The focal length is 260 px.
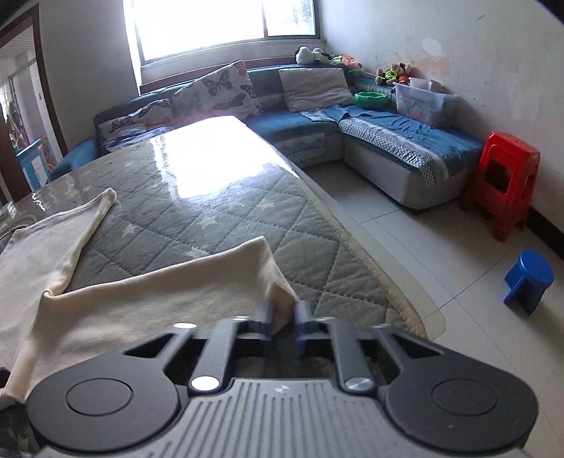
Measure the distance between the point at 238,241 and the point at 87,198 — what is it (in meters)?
0.338

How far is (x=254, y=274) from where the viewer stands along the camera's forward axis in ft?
0.629

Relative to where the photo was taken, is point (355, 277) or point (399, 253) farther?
point (399, 253)

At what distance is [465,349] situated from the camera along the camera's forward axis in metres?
0.730

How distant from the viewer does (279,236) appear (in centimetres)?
23.6

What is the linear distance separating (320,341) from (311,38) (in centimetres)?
342.0

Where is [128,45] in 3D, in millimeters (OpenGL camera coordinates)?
(-1239, 1603, -1358)

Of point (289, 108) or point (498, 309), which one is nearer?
point (498, 309)

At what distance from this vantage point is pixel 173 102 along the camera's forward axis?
165.3cm

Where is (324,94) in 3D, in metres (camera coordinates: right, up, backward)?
(0.345, 1.231, -1.880)

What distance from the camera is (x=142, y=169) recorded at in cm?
41.2

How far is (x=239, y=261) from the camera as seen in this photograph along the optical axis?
19.7cm

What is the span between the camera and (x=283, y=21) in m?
2.208

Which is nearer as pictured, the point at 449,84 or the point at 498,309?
the point at 498,309

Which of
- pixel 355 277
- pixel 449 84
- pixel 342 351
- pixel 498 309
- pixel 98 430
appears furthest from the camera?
pixel 449 84

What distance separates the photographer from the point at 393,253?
1135 millimetres

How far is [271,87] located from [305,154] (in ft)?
2.591

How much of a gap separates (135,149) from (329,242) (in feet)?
1.793

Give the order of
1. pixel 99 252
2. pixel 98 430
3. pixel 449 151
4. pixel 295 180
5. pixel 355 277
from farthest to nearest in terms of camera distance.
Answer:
pixel 449 151 > pixel 295 180 > pixel 99 252 > pixel 355 277 > pixel 98 430

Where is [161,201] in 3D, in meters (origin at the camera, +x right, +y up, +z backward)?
(-0.156, 0.055, -0.309)

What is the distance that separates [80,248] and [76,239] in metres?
0.033

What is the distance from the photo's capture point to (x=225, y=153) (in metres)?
0.408

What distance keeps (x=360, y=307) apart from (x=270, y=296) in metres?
0.066
